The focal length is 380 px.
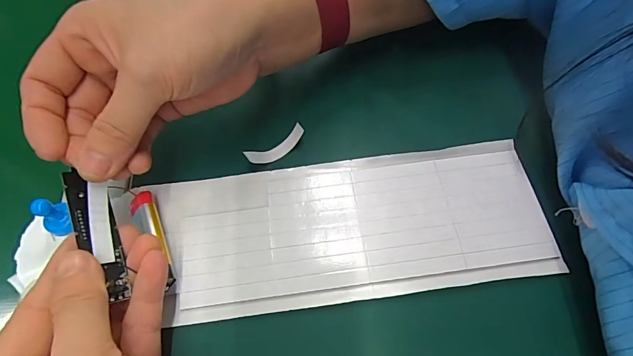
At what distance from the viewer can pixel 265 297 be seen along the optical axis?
19.2 cm

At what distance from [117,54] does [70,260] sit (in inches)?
3.60

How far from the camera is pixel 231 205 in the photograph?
0.213 m

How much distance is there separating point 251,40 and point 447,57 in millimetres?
147

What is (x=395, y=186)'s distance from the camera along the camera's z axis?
21.6 cm

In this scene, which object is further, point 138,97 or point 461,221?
point 461,221

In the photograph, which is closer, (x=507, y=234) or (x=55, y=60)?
(x=55, y=60)

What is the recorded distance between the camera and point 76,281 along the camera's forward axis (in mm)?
148

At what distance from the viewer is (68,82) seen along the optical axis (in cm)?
18.0

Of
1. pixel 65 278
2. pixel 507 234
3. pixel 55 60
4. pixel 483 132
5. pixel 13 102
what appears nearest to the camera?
pixel 65 278

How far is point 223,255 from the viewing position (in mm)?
201

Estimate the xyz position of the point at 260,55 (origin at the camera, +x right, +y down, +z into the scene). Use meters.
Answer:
(-0.029, -0.064, 0.198)

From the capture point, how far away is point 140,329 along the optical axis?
0.163 metres

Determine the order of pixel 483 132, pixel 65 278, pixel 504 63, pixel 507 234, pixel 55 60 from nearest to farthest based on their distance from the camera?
pixel 65 278 < pixel 55 60 < pixel 507 234 < pixel 483 132 < pixel 504 63

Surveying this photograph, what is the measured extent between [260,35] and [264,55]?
15 millimetres

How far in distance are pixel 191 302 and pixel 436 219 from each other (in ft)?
0.444

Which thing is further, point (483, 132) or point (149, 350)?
point (483, 132)

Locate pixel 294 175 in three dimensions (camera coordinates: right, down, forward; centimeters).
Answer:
(-1.3, -0.2, 22.2)

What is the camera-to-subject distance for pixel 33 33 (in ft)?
1.920

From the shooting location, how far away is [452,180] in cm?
21.6

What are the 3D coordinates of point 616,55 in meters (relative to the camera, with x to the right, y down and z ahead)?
(0.127, -0.052, 0.161)

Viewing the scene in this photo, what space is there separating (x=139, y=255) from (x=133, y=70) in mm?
81
